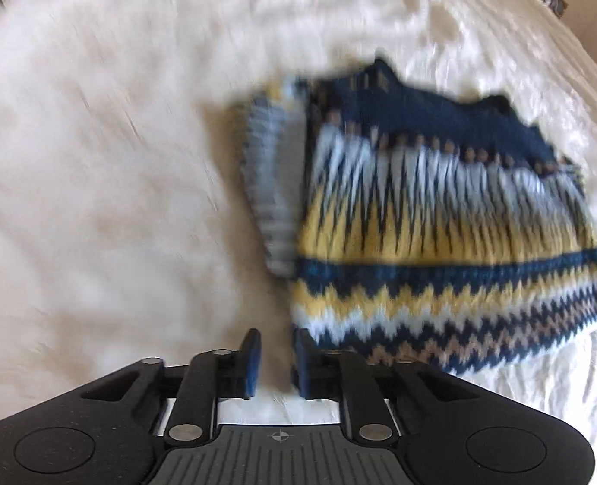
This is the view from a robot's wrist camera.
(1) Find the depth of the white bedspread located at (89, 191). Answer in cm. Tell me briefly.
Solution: I'd estimate 19.0 cm.
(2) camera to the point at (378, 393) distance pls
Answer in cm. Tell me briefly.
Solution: Approximately 7.5 cm.
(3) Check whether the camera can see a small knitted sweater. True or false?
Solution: True
